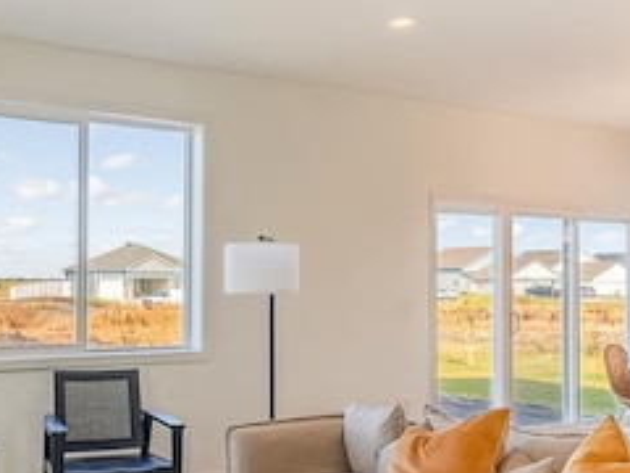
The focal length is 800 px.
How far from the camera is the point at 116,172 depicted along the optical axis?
194 inches

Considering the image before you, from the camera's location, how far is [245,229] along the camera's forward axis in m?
5.39

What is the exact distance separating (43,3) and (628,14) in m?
2.99

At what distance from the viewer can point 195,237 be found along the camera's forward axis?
519 centimetres

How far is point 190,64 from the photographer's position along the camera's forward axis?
5.13 meters

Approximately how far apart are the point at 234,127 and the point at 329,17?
4.17 feet

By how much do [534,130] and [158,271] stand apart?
372 centimetres

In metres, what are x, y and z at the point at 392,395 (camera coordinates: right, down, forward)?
(0.54, 1.19, 6.12)

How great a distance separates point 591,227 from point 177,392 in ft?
14.8

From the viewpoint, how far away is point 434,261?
647 cm

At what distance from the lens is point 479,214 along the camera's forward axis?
6883 mm

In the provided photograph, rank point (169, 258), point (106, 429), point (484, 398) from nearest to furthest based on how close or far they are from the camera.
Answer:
point (106, 429)
point (169, 258)
point (484, 398)

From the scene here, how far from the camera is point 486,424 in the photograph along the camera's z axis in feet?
9.95

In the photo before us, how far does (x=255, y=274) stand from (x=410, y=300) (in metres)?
2.13

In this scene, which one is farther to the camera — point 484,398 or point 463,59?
point 484,398

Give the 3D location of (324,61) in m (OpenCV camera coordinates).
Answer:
(0.03, -1.11, 5.22)

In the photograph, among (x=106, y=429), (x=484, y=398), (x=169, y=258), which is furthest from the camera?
(x=484, y=398)

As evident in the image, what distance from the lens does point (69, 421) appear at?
418 centimetres

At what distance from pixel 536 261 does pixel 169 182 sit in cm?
361

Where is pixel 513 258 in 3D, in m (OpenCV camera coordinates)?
(1.61, 0.20, 7.10)

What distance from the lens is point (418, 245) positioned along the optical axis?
20.9ft

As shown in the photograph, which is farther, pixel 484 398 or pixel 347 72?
pixel 484 398
